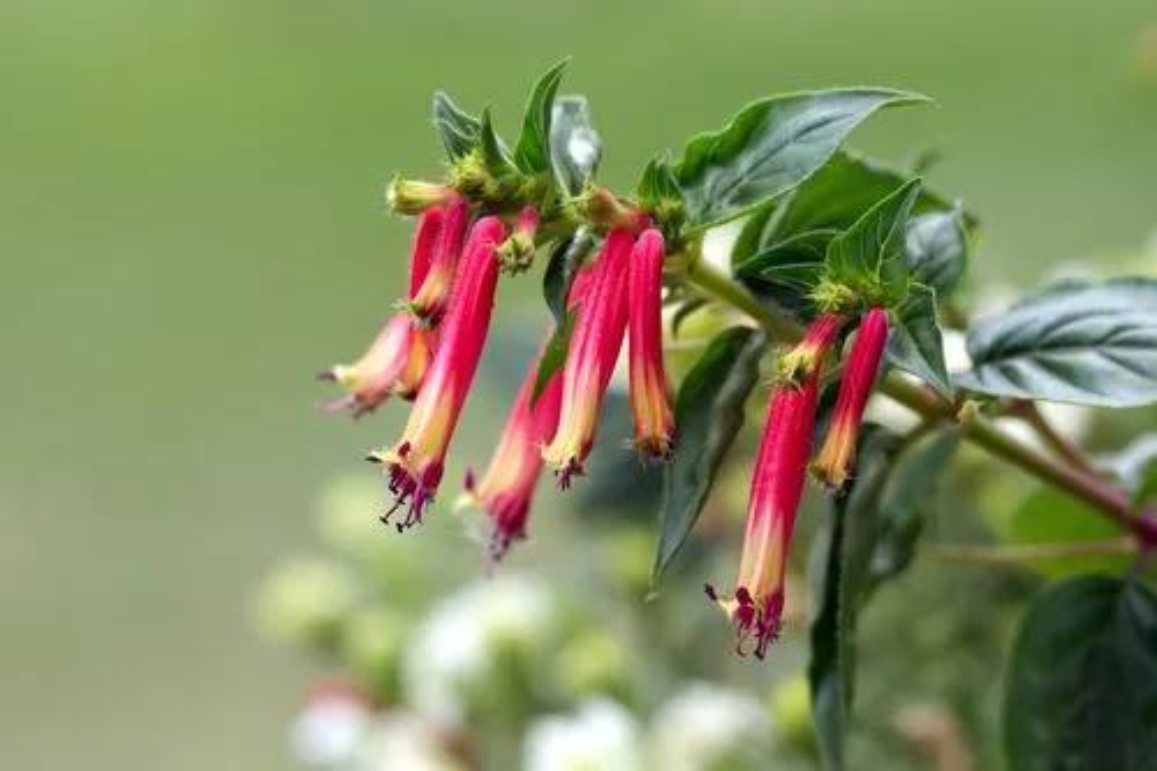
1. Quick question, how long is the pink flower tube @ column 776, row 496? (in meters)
0.03 m.
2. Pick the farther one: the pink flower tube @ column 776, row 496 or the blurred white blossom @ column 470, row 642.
The blurred white blossom.
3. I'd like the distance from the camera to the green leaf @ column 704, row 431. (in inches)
9 in.
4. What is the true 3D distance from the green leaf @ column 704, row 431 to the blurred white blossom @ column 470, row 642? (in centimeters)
13 cm.
